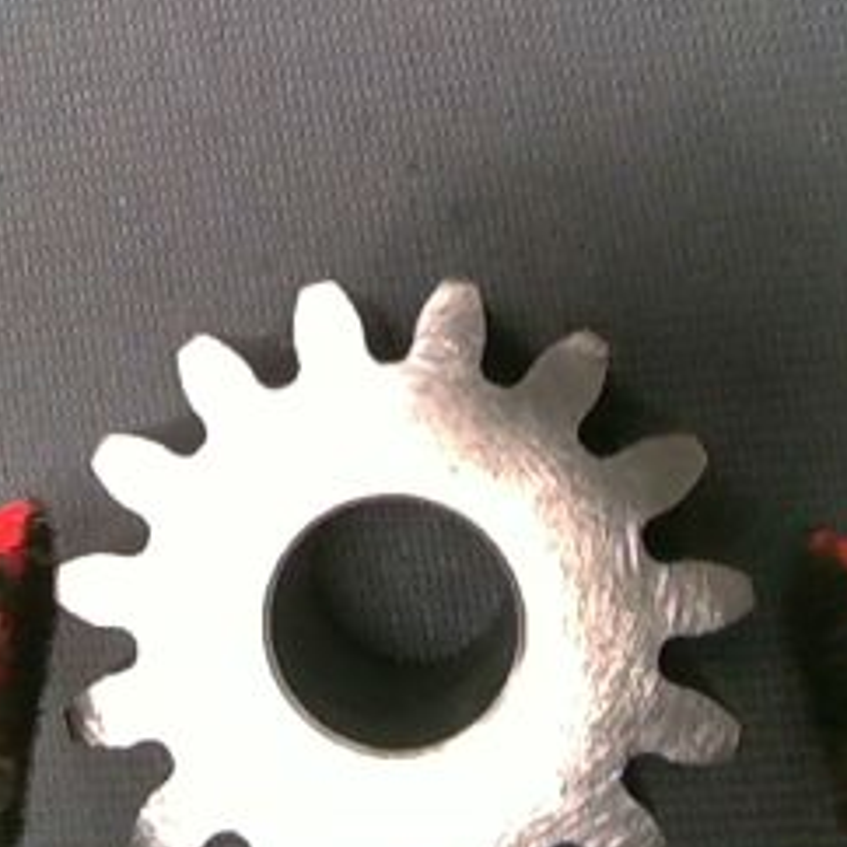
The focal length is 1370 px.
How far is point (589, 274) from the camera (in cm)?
10.3
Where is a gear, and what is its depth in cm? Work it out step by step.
Pixel: (372, 799)
Edges: (151, 741), (677, 502)
Span in pixels = sqrt((677 - 151)^2 + (741 - 502)^2) = 578 px
Actual span: about 3.9 cm
Depth = focal length * actual span / span in pixels = 1370 * 3.9 / 578 = 9.2 cm
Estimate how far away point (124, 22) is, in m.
0.111
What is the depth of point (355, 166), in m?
0.107
